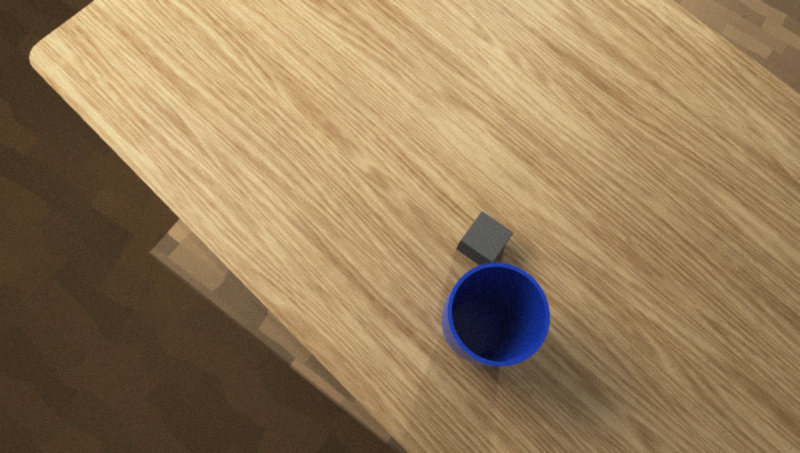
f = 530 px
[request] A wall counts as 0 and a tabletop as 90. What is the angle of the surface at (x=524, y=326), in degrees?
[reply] 4
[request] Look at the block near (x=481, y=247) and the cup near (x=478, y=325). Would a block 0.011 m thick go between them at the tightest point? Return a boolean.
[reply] True
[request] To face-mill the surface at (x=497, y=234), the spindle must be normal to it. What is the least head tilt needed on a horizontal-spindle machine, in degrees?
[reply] 90
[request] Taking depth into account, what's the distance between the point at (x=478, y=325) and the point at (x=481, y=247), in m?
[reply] 0.059
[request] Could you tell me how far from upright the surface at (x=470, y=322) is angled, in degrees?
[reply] 90
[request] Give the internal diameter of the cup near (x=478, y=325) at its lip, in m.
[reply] 0.056
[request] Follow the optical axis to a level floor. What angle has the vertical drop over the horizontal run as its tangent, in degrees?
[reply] 74
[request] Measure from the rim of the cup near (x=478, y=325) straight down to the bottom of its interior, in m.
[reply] 0.092
